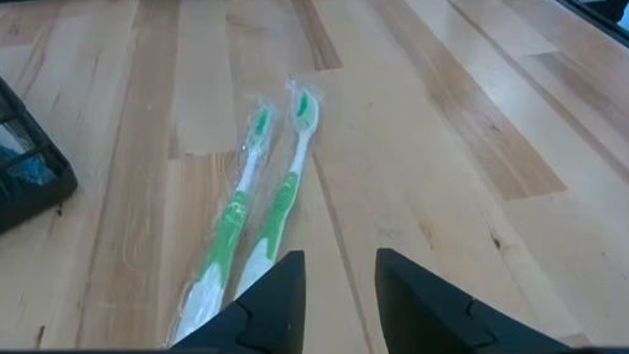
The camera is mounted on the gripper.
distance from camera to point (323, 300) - 17.8 centimetres
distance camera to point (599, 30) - 35.1 centimetres
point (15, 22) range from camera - 39.1 centimetres
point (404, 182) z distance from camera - 22.8 centimetres
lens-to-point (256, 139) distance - 24.4 centimetres
